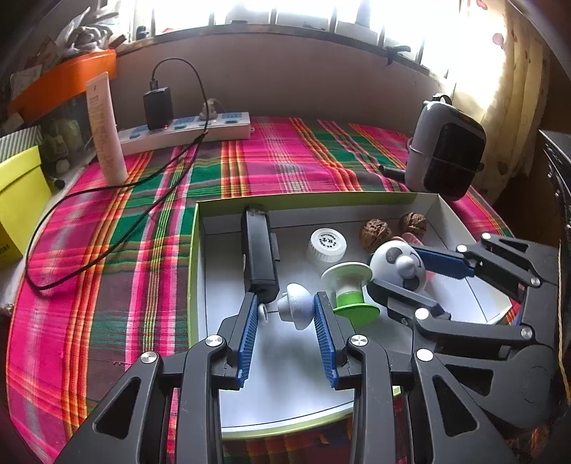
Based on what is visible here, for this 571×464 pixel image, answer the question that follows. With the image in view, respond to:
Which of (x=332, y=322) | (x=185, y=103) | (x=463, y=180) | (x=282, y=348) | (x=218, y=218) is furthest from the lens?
(x=185, y=103)

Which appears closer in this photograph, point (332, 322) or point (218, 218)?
point (332, 322)

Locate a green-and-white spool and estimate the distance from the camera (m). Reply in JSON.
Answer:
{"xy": [351, 290], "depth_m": 0.124}

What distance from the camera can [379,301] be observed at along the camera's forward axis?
131 mm

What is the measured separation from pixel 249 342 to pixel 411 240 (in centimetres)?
15.8

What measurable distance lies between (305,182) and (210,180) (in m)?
0.104

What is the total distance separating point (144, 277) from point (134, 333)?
0.146ft

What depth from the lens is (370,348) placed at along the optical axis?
0.071m

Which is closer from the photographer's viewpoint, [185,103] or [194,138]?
[194,138]

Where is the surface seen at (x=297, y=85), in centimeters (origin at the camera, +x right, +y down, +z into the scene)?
(2.7, -35.7, 40.9)

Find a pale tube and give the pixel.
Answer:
(107, 132)

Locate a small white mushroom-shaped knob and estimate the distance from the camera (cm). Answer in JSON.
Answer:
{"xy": [299, 306], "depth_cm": 10.5}

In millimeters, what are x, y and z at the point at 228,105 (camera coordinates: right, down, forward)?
(-128, -310, 414)

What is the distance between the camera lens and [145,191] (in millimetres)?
207

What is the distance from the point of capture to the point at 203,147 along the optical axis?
0.914ft

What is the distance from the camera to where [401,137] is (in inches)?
17.12

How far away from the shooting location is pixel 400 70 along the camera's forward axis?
0.389 m

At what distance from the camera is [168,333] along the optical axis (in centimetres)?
11.7

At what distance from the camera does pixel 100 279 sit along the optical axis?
13.1cm

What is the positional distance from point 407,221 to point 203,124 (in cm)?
30.7

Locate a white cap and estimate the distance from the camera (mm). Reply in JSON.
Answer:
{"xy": [326, 246], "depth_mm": 150}

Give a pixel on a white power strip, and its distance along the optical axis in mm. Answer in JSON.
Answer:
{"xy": [185, 130], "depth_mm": 272}

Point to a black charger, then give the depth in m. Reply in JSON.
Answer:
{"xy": [157, 107], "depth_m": 0.251}
